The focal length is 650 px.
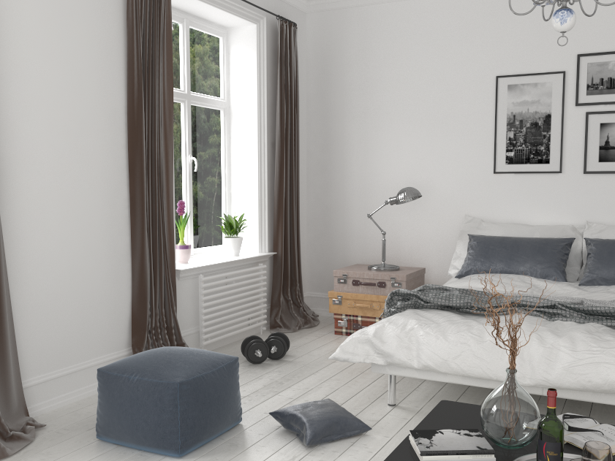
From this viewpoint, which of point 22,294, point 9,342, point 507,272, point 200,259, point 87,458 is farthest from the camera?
point 200,259

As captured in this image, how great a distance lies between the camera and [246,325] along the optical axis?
5.43 metres

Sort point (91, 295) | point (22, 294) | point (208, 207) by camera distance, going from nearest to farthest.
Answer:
point (22, 294), point (91, 295), point (208, 207)

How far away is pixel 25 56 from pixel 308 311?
3.50 m

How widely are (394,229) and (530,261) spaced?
4.85 feet

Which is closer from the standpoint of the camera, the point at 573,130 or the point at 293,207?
the point at 573,130

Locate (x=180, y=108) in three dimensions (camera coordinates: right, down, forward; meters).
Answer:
(-1.00, -0.96, 5.17)

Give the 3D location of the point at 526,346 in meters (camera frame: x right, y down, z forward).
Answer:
(1.10, 0.58, 3.22)

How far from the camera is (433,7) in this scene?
565 centimetres

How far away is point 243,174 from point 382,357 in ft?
8.62

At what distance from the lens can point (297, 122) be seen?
5.90 meters

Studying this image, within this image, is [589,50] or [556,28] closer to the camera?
[556,28]

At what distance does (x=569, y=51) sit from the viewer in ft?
16.9

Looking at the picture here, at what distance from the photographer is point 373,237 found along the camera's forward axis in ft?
19.8

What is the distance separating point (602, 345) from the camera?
10.1 ft

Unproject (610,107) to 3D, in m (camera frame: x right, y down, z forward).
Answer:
(2.37, -0.97, 5.04)

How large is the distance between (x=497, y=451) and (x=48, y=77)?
2964 mm

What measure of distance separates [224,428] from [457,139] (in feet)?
11.3

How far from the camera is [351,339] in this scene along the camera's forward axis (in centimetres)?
358

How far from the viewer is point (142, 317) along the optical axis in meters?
4.21

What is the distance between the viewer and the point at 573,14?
117 inches

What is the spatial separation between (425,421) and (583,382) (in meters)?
0.95

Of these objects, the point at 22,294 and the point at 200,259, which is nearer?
the point at 22,294
